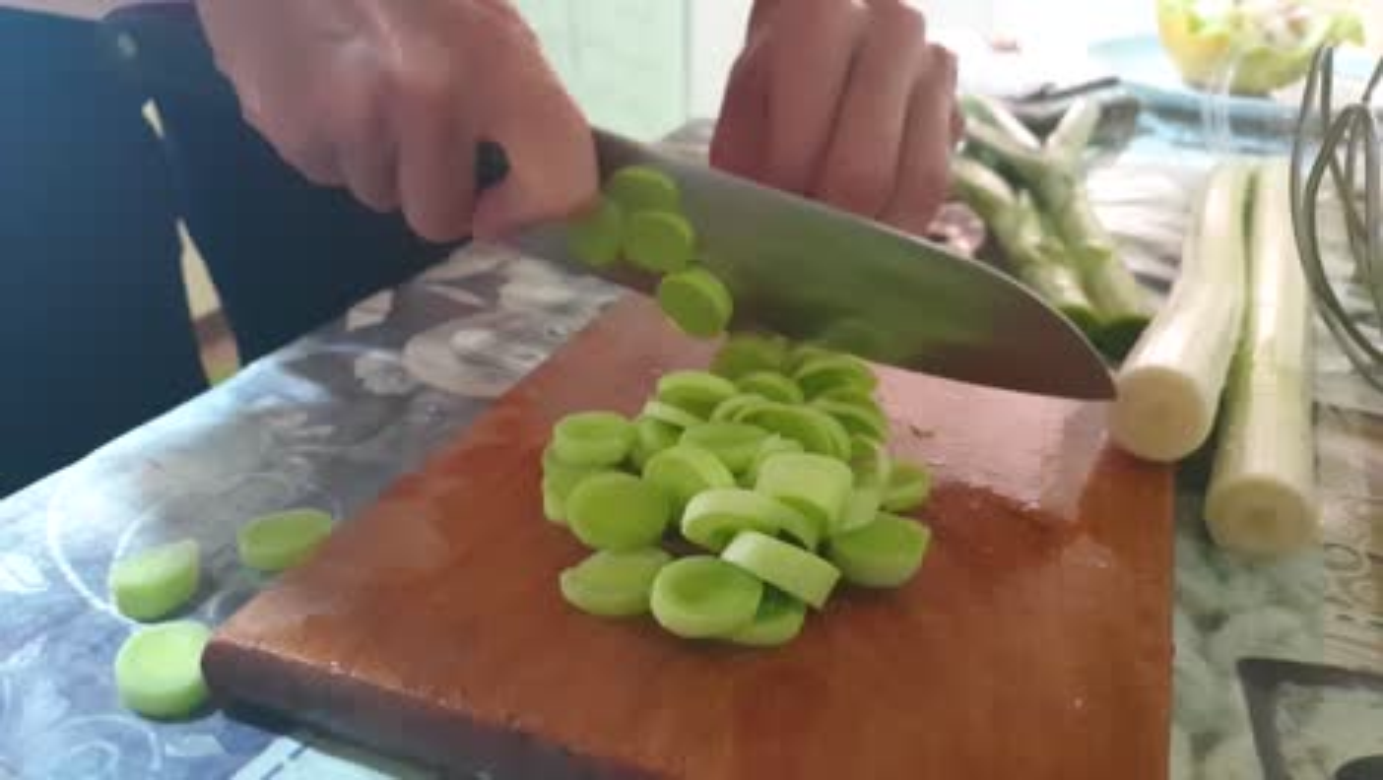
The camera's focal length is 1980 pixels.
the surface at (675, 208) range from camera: 658 millimetres
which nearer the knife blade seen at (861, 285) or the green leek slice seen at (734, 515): the green leek slice
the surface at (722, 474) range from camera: 586 millimetres
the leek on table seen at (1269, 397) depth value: 669 millimetres
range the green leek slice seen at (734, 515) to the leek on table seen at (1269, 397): 213 millimetres
